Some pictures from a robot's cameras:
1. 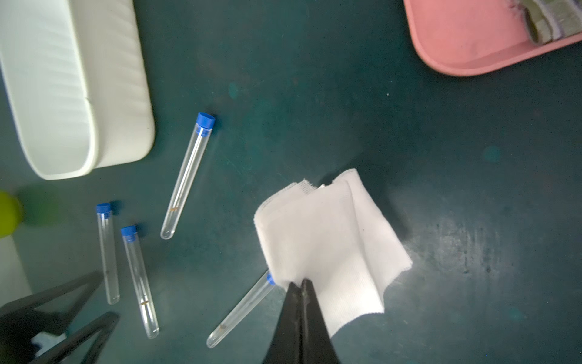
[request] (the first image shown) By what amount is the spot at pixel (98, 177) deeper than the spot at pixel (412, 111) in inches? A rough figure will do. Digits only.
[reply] 7
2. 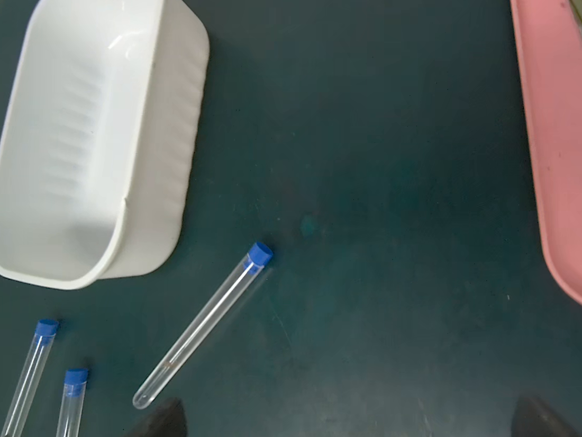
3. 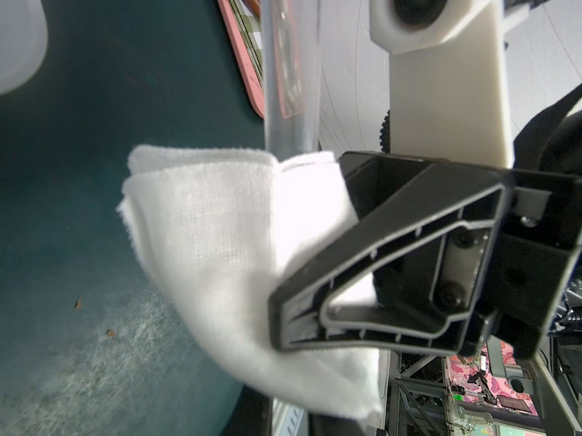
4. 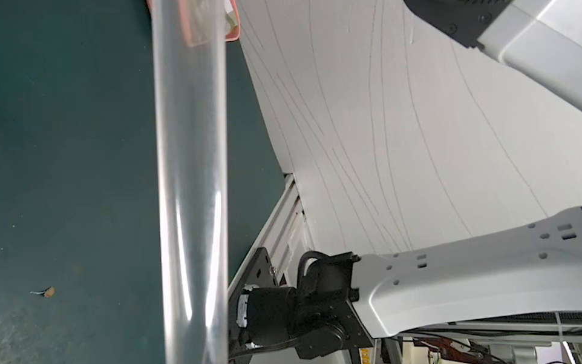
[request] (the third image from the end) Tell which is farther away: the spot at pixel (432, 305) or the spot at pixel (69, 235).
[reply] spot at pixel (69, 235)
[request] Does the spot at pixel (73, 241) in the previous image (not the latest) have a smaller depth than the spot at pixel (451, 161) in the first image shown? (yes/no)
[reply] no
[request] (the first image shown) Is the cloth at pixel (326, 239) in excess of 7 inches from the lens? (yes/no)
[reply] no
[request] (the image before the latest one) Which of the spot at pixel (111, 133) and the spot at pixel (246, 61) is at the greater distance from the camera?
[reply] spot at pixel (246, 61)
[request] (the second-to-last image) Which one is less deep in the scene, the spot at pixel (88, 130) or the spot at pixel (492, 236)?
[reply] spot at pixel (492, 236)
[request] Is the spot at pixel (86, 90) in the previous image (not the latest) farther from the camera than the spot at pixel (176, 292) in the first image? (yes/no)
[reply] no
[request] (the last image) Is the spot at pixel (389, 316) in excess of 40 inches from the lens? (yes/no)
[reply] no
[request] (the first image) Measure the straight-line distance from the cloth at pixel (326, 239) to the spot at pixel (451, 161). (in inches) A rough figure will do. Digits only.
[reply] 4
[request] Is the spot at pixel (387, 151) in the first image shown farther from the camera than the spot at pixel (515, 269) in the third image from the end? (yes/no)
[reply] no
